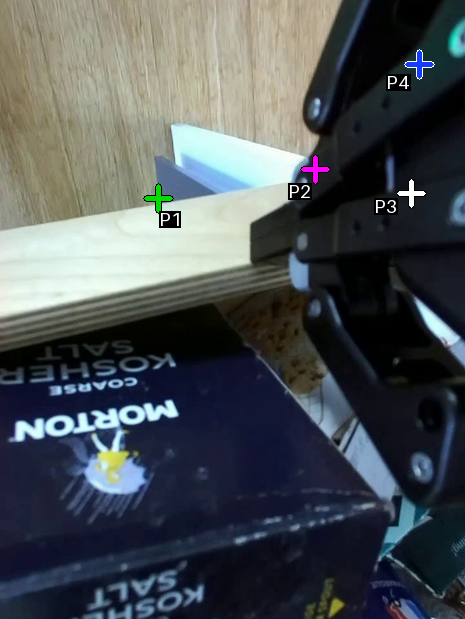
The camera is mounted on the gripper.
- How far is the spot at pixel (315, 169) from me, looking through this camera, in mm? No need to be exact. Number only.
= 125
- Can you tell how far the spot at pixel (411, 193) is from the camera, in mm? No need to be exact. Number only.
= 81
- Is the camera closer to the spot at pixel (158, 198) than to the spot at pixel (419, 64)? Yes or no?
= No.
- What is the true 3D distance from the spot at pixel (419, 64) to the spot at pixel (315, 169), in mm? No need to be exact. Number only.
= 47
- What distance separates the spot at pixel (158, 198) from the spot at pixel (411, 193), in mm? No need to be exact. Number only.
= 1421
